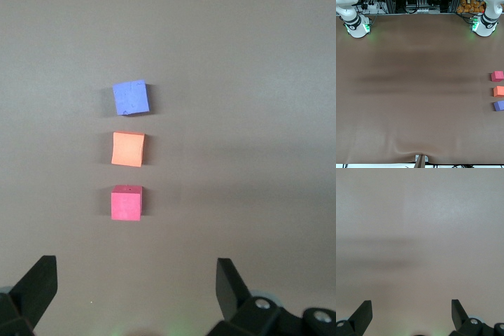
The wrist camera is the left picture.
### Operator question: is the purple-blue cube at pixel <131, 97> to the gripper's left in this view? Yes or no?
Yes.

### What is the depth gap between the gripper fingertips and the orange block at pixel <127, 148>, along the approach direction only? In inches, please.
Approximately 15.0 in.

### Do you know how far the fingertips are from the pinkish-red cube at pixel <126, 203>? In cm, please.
Around 39.6 cm to the pinkish-red cube at pixel <126, 203>.

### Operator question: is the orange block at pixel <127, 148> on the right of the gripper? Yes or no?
No.

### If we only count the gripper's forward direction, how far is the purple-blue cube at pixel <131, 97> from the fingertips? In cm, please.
Around 36.7 cm forward.

